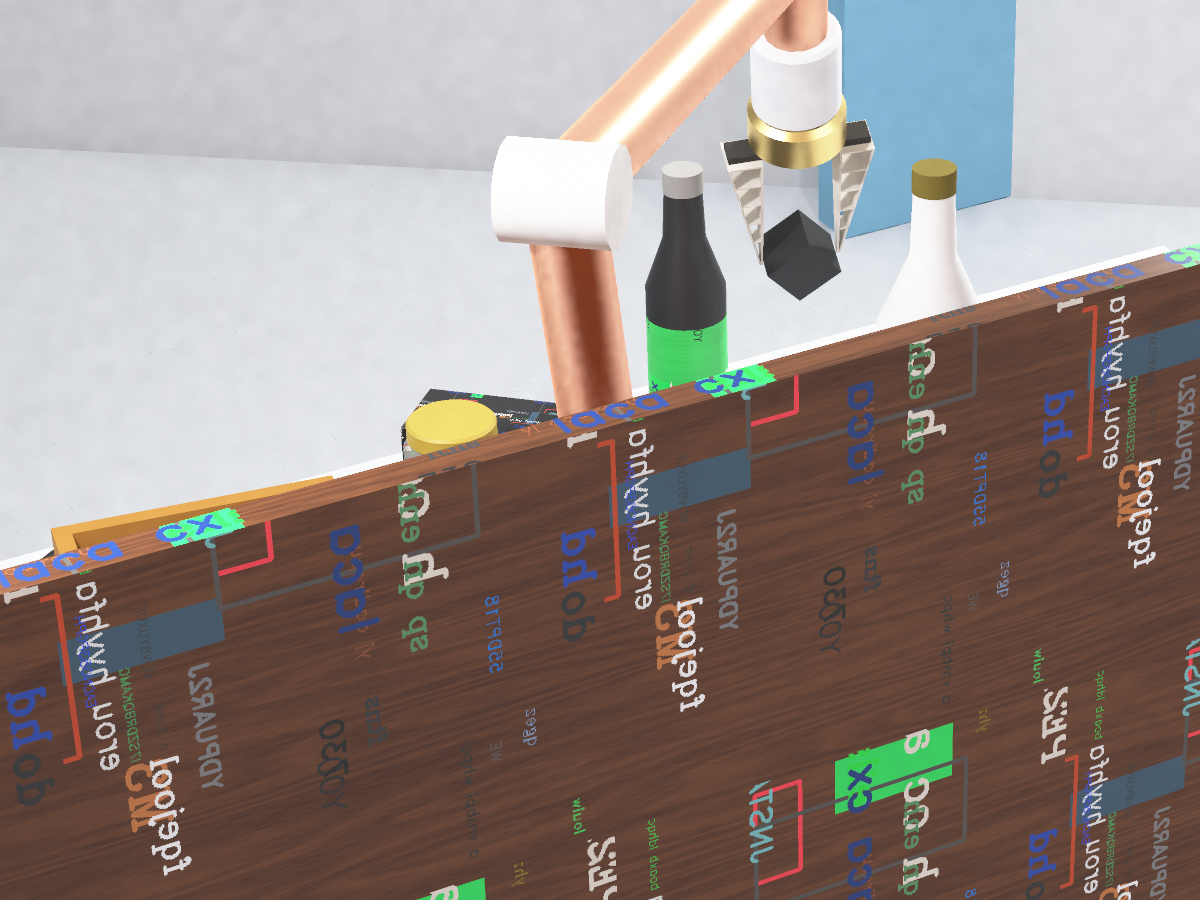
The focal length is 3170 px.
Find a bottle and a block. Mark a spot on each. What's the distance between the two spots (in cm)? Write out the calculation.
Bottle: at (684, 289), depth ≈ 231.6 cm
Block: at (799, 255), depth ≈ 230.4 cm
Difference across the image ≈ 8.7 cm
Depth difference = 231.6 − 230.4 = 1.2 cm
Straight-line distance = √(difference across the image² + depth difference²) = √(8.7² + 1.2²) = 8.8 cm
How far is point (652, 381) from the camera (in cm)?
236.7
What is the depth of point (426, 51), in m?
4.713
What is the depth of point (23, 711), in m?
1.402
